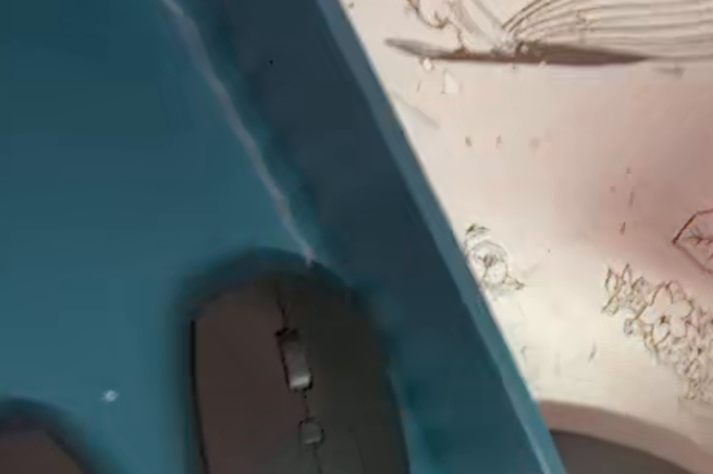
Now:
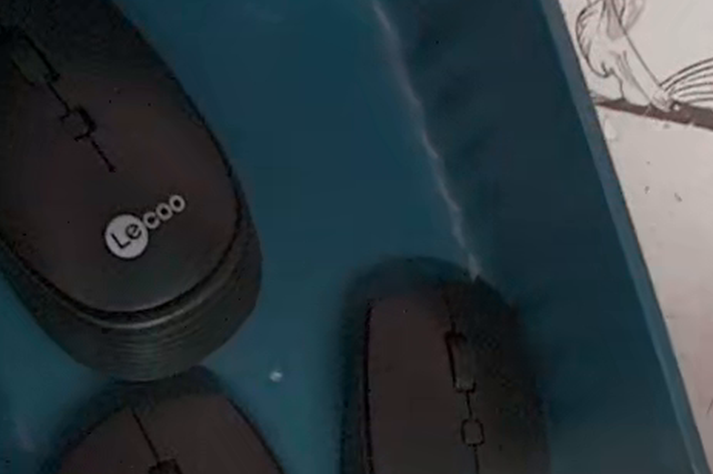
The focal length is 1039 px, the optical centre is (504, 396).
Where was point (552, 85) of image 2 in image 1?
[337, 73]
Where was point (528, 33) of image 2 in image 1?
[307, 22]
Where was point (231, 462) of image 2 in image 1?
out of view
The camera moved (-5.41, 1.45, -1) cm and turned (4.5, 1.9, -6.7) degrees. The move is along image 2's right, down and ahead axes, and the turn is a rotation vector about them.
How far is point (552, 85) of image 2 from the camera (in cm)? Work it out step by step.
In image 1: (337, 73)
Lens distortion: small, but non-square pixels can throw off triangulation
Estimated depth ≈ 27.0 cm
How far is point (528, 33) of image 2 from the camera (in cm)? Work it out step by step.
In image 1: (307, 22)
Lens distortion: small, but non-square pixels can throw off triangulation
Estimated depth ≈ 26.9 cm
